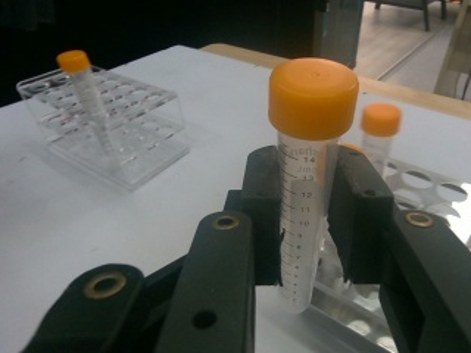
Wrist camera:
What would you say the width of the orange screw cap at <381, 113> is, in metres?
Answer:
0.019 metres
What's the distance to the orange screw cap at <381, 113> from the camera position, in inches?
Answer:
6.7 inches
